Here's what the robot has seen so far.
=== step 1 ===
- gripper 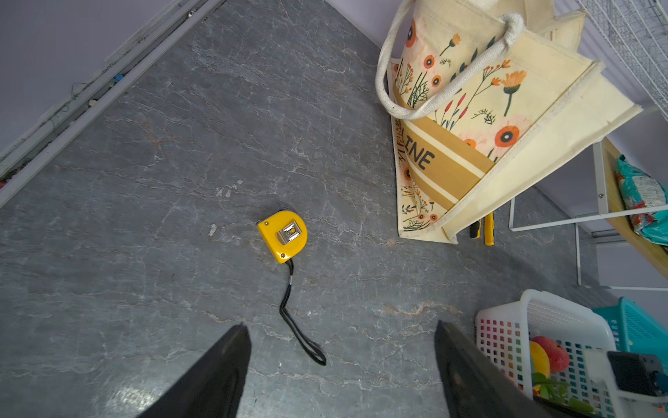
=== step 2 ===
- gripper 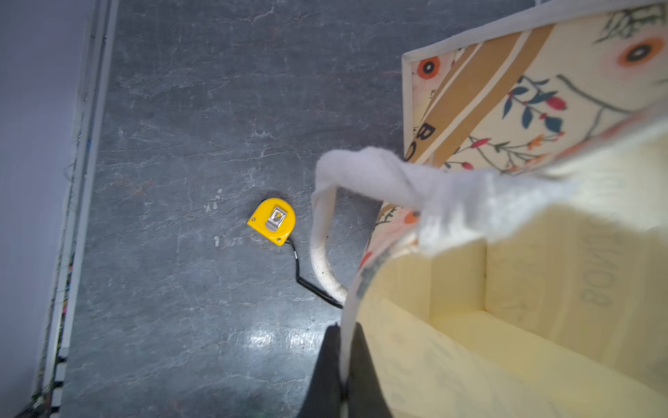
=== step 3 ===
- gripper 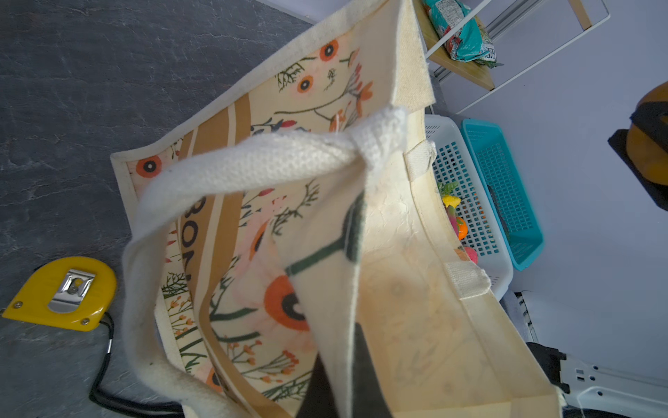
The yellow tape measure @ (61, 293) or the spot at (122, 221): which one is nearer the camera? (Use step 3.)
I'd say the yellow tape measure @ (61, 293).
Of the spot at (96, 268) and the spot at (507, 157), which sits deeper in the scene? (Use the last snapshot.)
The spot at (507, 157) sits farther back.
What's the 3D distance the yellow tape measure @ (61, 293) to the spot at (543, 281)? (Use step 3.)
I get 96.7 centimetres.
